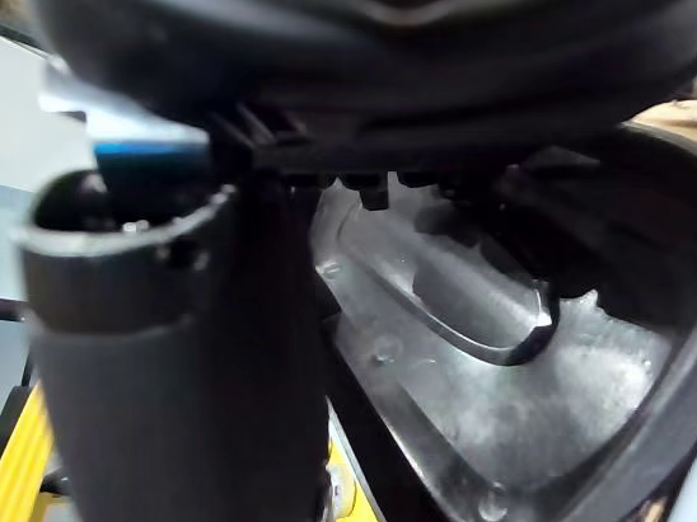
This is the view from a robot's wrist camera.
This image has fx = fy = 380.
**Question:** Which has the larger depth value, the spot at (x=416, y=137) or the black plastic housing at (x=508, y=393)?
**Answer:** the black plastic housing at (x=508, y=393)

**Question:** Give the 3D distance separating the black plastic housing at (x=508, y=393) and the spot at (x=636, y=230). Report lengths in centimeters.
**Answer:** 5.2 cm

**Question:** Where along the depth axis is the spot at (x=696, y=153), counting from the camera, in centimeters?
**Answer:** 7.6 cm

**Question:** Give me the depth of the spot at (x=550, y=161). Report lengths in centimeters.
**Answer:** 9.9 cm

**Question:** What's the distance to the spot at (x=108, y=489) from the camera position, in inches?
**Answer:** 2.2 in

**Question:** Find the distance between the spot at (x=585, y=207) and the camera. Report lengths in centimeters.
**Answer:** 9.4 cm

